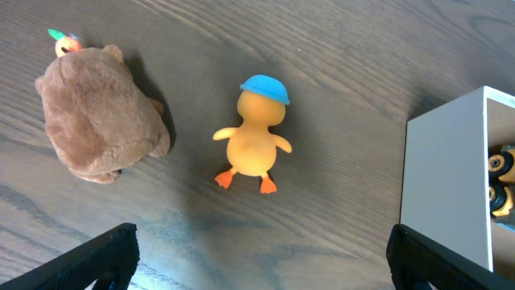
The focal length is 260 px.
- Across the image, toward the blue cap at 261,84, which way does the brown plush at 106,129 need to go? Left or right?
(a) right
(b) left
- a
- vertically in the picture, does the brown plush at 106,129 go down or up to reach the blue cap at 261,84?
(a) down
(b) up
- b
